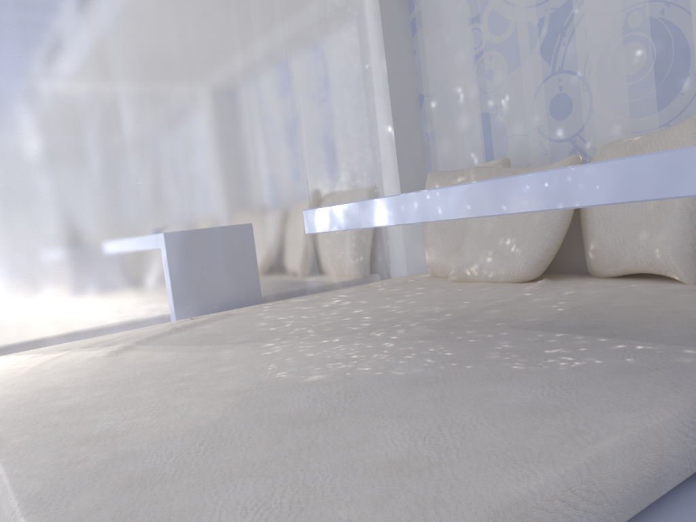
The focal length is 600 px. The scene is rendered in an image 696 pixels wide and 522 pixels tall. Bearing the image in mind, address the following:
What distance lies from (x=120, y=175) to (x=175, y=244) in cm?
34

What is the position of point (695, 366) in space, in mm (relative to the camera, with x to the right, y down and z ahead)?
(577, 174, 1000)

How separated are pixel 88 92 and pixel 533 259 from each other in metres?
1.79

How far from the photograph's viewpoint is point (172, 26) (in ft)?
8.25

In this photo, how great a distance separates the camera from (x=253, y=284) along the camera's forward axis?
2719mm

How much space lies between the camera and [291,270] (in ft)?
9.29

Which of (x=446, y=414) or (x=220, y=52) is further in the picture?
(x=220, y=52)

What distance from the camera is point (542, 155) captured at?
2631 mm

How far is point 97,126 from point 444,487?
2.14 metres

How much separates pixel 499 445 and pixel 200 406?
1.82ft

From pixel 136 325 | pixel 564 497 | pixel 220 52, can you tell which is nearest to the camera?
pixel 564 497

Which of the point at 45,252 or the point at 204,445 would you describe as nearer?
the point at 204,445

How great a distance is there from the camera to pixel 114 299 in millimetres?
2387

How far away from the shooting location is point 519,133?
2.71 m

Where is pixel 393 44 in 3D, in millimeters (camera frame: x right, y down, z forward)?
(237, -1119, 3115)

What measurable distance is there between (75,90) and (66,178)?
0.35 m

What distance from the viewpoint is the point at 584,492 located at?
651mm

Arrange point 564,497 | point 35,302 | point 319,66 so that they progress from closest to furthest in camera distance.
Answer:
point 564,497 < point 35,302 < point 319,66

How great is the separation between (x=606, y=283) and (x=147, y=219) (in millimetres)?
1749

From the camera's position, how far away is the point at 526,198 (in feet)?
3.30

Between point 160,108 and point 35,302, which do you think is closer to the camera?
point 35,302

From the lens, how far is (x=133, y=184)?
244cm

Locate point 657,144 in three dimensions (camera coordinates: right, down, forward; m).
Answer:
(1.00, -0.37, 1.94)
